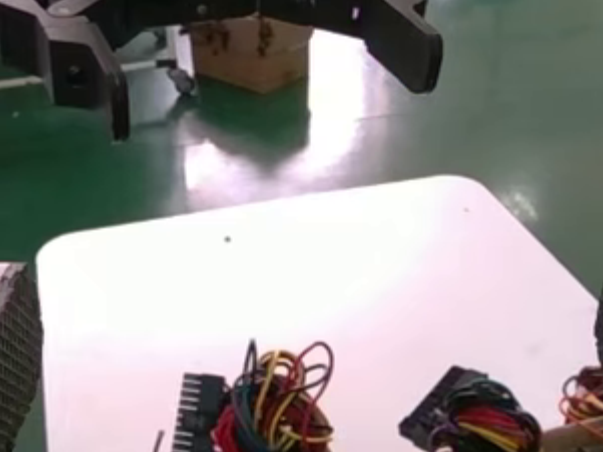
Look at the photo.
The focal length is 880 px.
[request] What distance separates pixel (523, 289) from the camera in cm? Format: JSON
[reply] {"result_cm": 95.6}
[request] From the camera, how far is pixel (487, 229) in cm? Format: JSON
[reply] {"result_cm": 105.8}
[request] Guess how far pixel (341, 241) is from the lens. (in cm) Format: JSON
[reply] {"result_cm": 103.3}
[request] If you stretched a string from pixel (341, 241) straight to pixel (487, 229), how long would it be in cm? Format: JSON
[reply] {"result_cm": 17.8}
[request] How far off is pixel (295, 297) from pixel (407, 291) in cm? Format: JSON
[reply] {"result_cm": 12.1}
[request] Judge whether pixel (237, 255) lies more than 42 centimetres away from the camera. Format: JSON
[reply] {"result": true}
